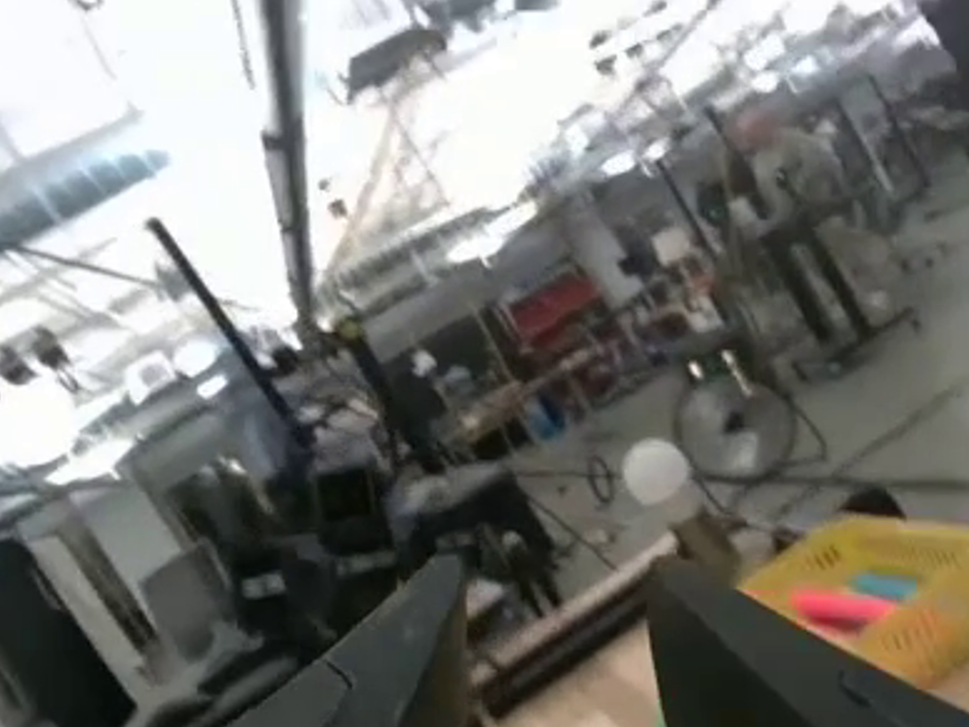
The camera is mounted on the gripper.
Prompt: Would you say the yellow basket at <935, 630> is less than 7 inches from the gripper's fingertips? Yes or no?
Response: No

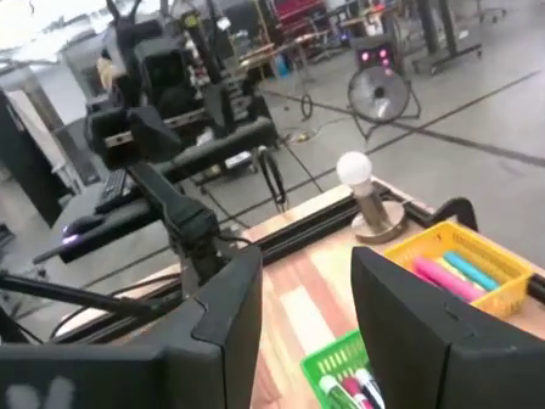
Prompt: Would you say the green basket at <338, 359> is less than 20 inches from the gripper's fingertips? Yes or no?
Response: Yes

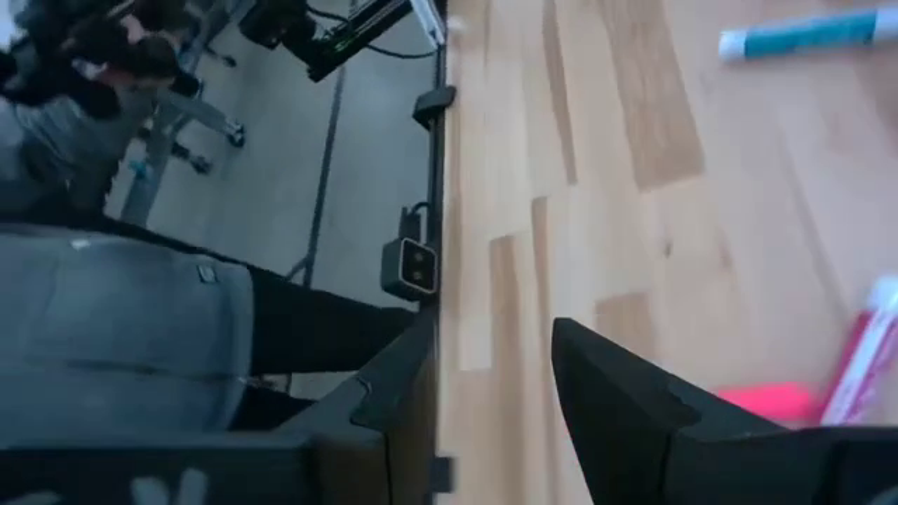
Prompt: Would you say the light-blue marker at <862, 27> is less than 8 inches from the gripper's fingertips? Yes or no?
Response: No

